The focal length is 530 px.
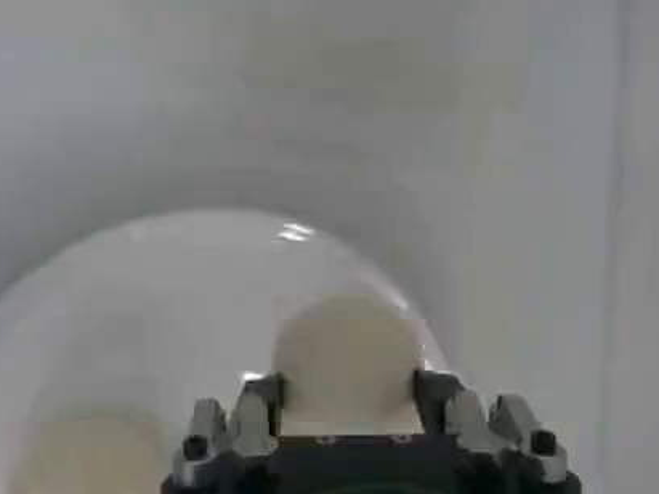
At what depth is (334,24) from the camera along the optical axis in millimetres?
344

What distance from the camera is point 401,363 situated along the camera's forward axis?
196mm

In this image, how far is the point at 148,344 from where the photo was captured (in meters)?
0.293

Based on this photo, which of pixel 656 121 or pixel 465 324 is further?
pixel 656 121

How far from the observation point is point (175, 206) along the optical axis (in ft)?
1.005

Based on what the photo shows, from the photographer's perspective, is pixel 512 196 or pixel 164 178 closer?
pixel 164 178

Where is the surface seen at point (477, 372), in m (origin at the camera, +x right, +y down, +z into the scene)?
(0.106, 0.091, 0.375)

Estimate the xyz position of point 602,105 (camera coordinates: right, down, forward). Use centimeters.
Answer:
(21.9, -11.4, 42.2)

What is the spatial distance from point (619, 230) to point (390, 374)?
31.6 centimetres

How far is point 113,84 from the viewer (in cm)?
29.7

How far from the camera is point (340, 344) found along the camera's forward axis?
0.650 feet

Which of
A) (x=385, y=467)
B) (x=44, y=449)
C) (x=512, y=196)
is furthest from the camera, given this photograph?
(x=512, y=196)

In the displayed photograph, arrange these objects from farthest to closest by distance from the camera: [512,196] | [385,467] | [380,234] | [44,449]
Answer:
[512,196] > [380,234] > [44,449] > [385,467]

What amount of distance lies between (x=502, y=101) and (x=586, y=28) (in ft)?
0.344

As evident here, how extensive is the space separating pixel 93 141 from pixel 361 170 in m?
0.163

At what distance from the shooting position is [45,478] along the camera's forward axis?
0.273 metres

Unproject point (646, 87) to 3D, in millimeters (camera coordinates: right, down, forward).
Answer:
(254, -127, 420)

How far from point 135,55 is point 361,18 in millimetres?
148

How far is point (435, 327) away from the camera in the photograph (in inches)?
14.32

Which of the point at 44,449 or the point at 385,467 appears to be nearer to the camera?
the point at 385,467

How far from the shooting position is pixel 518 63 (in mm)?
394

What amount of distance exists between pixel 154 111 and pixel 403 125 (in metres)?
0.161

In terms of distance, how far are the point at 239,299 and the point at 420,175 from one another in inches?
5.94
